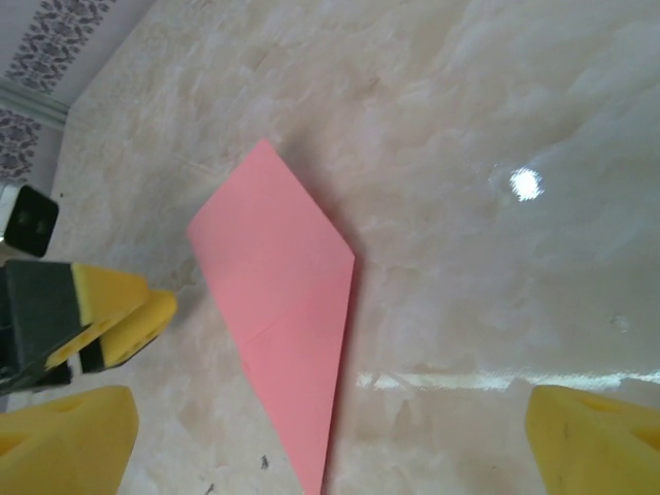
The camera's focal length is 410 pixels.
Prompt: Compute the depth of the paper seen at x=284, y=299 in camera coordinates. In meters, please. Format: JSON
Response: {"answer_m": 0.234}

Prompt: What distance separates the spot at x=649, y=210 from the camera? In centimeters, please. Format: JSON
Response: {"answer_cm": 14.1}

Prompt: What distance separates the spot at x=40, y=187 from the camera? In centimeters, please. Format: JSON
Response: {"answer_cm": 73.5}

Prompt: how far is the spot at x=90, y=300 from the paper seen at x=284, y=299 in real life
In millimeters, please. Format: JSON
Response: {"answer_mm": 99}

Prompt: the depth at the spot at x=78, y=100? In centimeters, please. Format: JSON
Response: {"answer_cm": 73.8}

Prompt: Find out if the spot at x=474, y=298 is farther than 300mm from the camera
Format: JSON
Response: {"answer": false}

